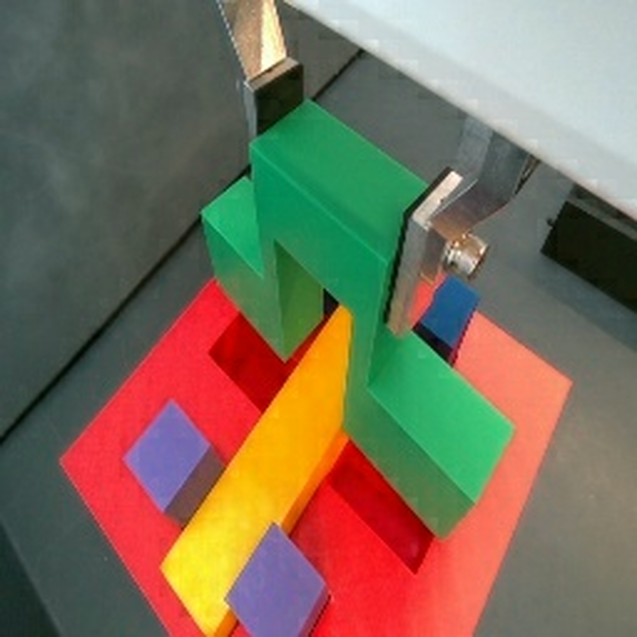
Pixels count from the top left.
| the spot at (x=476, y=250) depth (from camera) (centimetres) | 10.5 |
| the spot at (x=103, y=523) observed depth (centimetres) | 22.4 |
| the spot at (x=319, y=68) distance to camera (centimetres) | 45.0 |
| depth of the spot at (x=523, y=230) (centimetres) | 35.9 |
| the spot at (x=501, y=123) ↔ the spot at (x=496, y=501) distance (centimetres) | 19.4 |
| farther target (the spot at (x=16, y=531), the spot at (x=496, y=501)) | spot at (x=16, y=531) |
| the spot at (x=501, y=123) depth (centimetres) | 6.6 |
